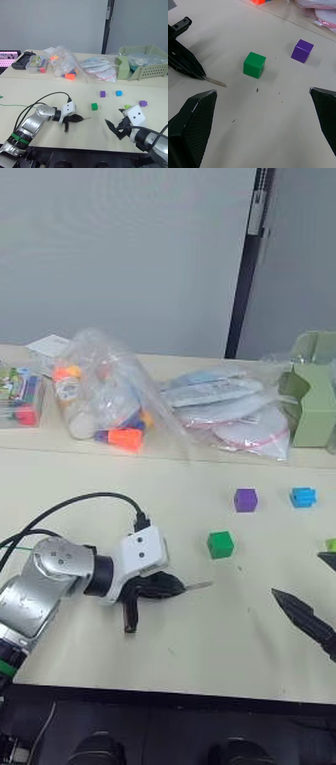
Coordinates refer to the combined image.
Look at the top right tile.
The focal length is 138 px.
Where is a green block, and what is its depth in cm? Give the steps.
Pixel: (255, 65)
Endpoints: (250, 76), (257, 54)
Size in pixels = sqrt((257 - 250)^2 + (76 - 54)^2) = 23 px
Actual size ≈ 3.9 cm
Distance = focal length * actual size / size in pixels = 138 * 3.9 / 23 = 23.4 cm
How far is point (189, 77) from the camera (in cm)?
22.5
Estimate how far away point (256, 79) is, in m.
0.234
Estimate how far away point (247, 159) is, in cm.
16.1
